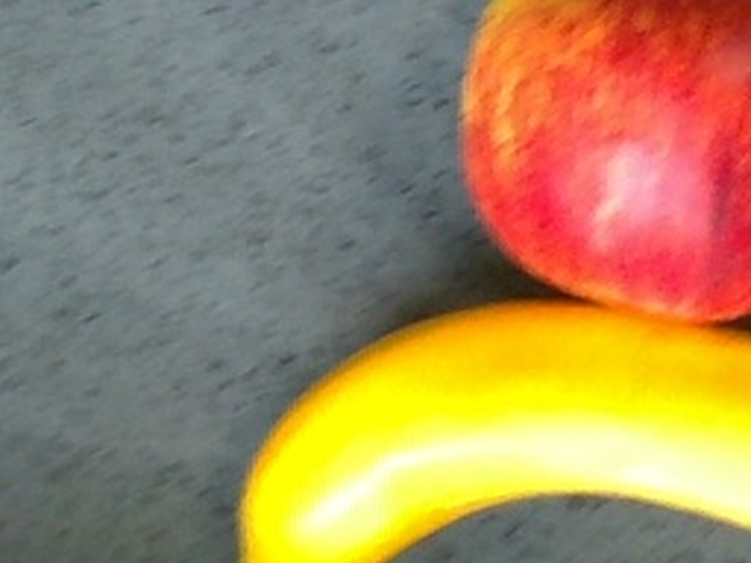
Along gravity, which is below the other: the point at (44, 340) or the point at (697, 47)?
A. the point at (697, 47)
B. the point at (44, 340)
B

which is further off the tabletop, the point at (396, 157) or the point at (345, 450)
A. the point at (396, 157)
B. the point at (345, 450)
B

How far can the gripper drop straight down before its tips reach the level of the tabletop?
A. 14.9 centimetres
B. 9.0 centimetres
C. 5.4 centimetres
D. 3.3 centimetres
A

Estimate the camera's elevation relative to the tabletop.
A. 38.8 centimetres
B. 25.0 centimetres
B

